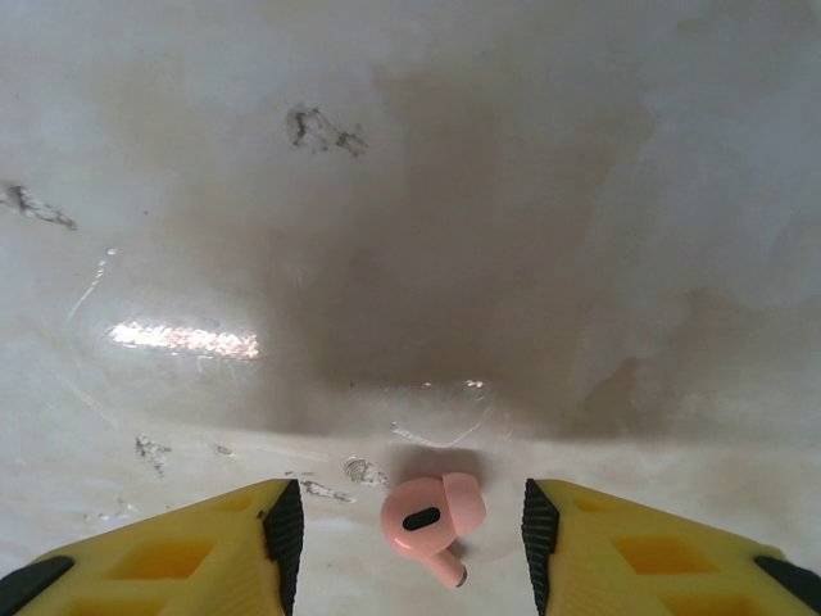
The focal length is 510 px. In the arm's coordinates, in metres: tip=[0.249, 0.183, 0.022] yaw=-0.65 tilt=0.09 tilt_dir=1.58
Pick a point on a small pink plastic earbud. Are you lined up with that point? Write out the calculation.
Small pink plastic earbud: at (429, 510)
Going straight down, the gripper lands at: (417, 452)
Offset right in the picture ≈ 0.002 m
Offset up in the picture ≈ -0.008 m
Picture right, in the arm's axes = (cos(yaw), sin(yaw)) = (cos(-0.65), sin(-0.65)) = (0.796, -0.605)
Picture up, in the arm's axes = (-sin(yaw), cos(yaw)) = (0.605, 0.796)
Move = offset right · picture right + offset up · picture up = 0.002 · (0.796, -0.605) + (-0.008) · (0.605, 0.796) = (-0.003, -0.008) m
Target = tip + move = (0.249, 0.183) + (-0.003, -0.008) = (0.246, 0.175) m
Distance to move = √((-0.003)² + (-0.008)²) = 0.009 m
Lined up (within 0.02 m)? 0.009 < 0.02, so yes
